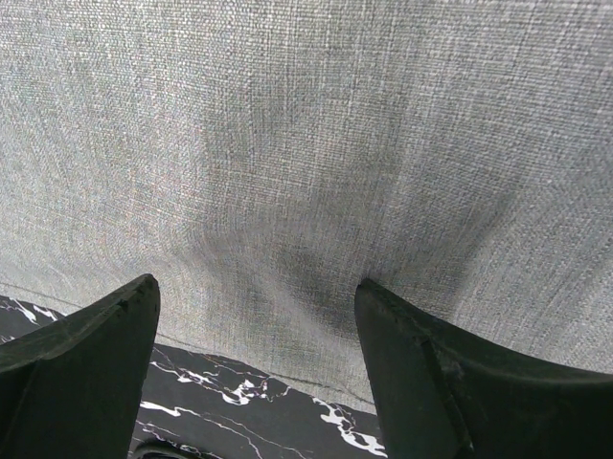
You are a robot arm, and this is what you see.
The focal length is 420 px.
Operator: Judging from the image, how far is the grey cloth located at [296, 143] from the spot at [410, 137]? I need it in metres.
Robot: About 0.032 m.
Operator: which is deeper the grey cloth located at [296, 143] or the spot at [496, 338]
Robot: The spot at [496, 338].
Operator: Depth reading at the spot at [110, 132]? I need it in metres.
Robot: About 0.139 m.
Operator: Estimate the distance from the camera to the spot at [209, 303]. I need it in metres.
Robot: About 0.182 m.
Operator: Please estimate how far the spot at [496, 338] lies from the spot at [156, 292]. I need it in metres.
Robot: About 0.120 m.
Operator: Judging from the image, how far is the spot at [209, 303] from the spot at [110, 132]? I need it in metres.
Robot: About 0.084 m.
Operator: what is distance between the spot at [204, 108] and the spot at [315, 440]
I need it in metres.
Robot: About 0.191 m.
